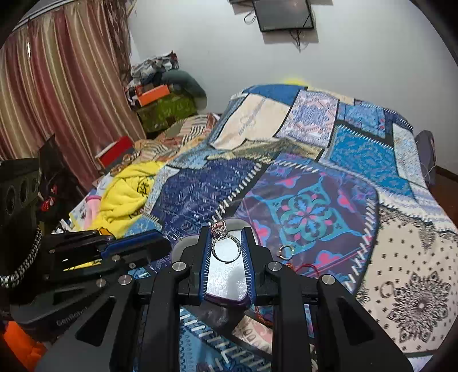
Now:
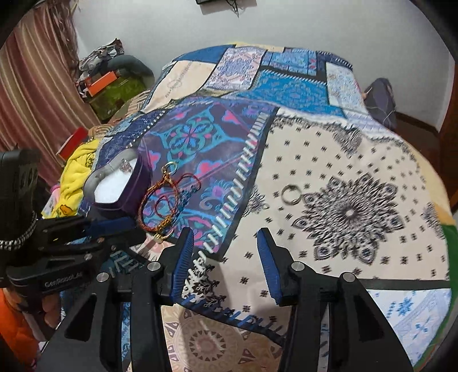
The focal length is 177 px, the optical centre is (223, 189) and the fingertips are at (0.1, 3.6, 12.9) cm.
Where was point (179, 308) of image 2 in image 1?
out of view
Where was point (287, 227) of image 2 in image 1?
[383, 319]
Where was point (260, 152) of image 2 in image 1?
[372, 248]
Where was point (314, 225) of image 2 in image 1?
[400, 316]
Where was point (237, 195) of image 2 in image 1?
[349, 288]
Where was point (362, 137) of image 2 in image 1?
[435, 233]
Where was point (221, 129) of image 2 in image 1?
[340, 217]
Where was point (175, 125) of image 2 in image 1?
[285, 194]
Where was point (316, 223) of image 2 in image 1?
[401, 315]
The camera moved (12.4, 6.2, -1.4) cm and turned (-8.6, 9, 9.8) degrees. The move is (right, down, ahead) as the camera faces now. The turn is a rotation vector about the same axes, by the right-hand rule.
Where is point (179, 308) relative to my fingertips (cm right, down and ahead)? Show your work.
Match in image 1: out of view, so can't triangulate
Depth ≈ 12.1 cm
Right of the camera ≈ -3.7 cm
Down from the camera ≈ 10.0 cm
Offset = (right, down, depth) - fingertips = (-3.7, 10.0, 12.1) - (0.1, 3.6, 12.9) = (-3.8, 6.4, -0.8) cm
Between the fingers? no
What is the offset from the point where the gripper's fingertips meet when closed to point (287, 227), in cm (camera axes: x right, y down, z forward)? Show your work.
Match in image 1: (383, 319)
Lens distortion: too large to triangulate
Depth ≈ 15.3 cm
Right of the camera ≈ 5.9 cm
Down from the camera ≈ 3.5 cm
Offset = (right, down, depth) - fingertips = (5.9, 3.5, 15.3) - (0.1, 3.6, 12.9) = (5.8, -0.1, 2.4) cm
Between the fingers? no
